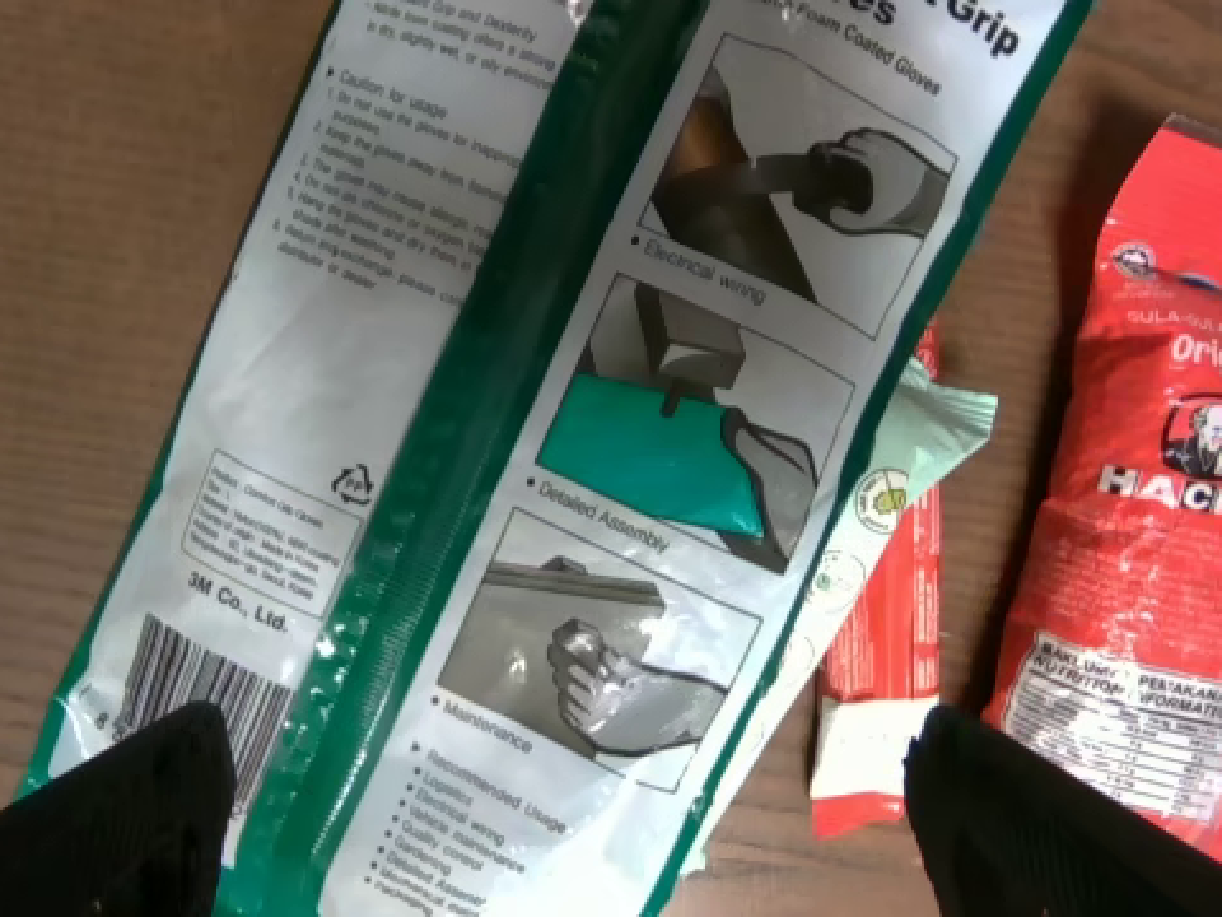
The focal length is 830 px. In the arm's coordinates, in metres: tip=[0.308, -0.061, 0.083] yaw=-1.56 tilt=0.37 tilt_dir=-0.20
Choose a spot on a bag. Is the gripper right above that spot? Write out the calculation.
Bag: pixel (431, 574)
Going straight down, the gripper lands at: (532, 617)
Gap right in the picture ≈ -0.019 m
Gap up in the picture ≈ 0.006 m
Picture right, in the arm's axes = (cos(yaw), sin(yaw)) = (cos(-1.56), sin(-1.56)) = (0.011, -1.000)
Picture up, in the arm's axes = (-sin(yaw), cos(yaw)) = (1.000, 0.011)
Move = gap right × picture right + gap up × picture up = -0.019 × (0.011, -1.000) + 0.006 × (1.000, 0.011) = (0.006, 0.019) m
New position = tip + move = (0.308, -0.061) + (0.006, 0.019) = (0.314, -0.042) m
Distance to move = √(0.006² + 0.019²) = 0.01992 m
Lined up (within 0.02 m)? 0.01992 < 0.02, so yes
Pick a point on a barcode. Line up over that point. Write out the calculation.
Barcode: pixel (182, 673)
Going straight down, the gripper lands at: (532, 617)
Gap right in the picture ≈ -0.068 m
Gap up in the picture ≈ -0.016 m
Picture right, in the arm's axes = (cos(yaw), sin(yaw)) = (cos(-1.56), sin(-1.56)) = (0.011, -1.000)
Picture up, in the arm's axes = (-sin(yaw), cos(yaw)) = (1.000, 0.011)
Move = gap right × picture right + gap up × picture up = -0.068 × (0.011, -1.000) + (-0.016) × (1.000, 0.011) = (-0.017, 0.068) m
New position = tip + move = (0.308, -0.061) + (-0.017, 0.068) = (0.291, 0.007) m
Distance to move = √((-0.017)² + 0.068²) = 0.070 m
Lined up already (within 0.02 m)? 0.070 ≥ 0.02, so no
